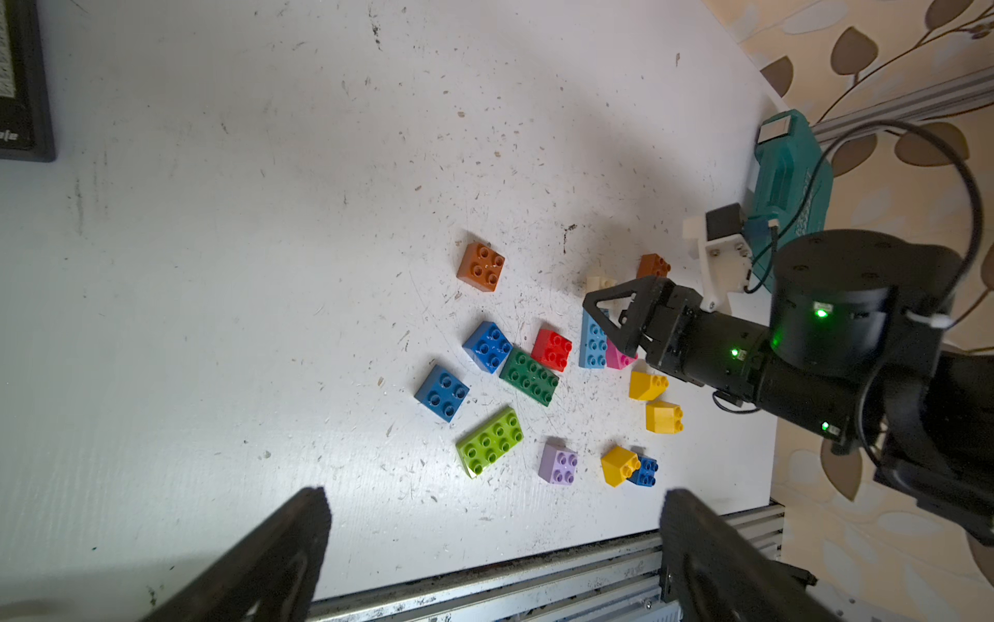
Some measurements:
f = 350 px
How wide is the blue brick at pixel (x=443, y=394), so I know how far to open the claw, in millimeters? 36 mm
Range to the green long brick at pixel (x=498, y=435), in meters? 0.321 m
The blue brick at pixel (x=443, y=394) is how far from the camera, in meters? 0.286 m
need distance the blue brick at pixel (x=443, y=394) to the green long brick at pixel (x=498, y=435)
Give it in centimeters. 7.3 cm
